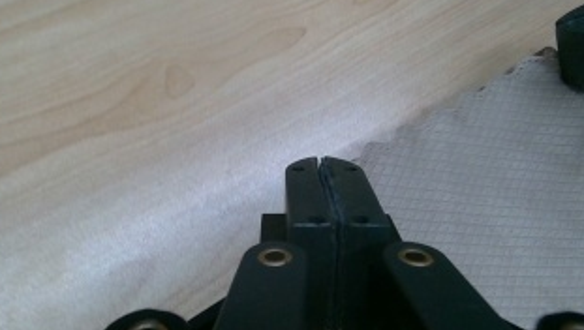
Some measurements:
Can the camera see the cloth right now?
yes
At what distance from the camera does the surface at (x=4, y=83) appear? Reply in plain English.
14.7 centimetres from the camera.
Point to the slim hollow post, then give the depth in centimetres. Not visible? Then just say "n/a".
n/a
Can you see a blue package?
no
